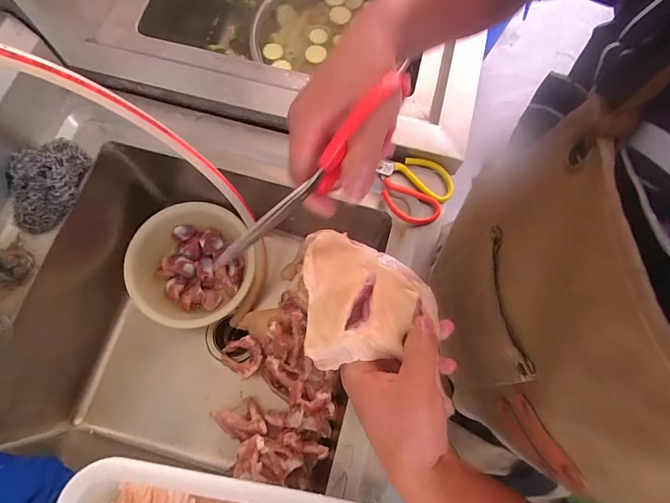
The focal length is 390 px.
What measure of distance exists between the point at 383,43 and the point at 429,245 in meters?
0.43

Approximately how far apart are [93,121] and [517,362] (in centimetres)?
72.7

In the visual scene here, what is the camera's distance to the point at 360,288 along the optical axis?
0.28 m

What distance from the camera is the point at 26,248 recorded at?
1.976 ft

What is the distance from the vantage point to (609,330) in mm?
202

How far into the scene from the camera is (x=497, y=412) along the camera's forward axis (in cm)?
31.8

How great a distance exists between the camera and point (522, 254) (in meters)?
0.27

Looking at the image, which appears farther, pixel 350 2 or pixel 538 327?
pixel 350 2

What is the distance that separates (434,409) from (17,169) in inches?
26.10

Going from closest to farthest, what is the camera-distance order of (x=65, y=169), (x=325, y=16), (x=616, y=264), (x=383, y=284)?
(x=616, y=264), (x=383, y=284), (x=65, y=169), (x=325, y=16)

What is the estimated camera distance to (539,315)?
25.2 centimetres

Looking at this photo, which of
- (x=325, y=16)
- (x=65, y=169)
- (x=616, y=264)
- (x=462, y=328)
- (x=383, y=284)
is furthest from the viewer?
(x=325, y=16)

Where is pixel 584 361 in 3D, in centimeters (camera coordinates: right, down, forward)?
(14.2, 6.3, 22.1)

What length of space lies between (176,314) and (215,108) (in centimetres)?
40.8

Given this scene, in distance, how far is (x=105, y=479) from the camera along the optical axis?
1.318 ft

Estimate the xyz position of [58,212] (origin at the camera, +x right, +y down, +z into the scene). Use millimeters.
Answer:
(-421, -60, 587)

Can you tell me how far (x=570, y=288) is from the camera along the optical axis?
228 mm

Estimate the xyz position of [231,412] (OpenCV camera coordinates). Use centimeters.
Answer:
(-20.0, 31.2, 74.8)

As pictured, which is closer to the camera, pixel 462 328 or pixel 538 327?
pixel 538 327

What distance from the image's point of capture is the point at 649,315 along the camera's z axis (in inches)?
6.78

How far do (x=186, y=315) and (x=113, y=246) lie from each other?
0.30 m

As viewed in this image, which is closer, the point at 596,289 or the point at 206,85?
the point at 596,289

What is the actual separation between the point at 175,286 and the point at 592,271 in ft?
2.44
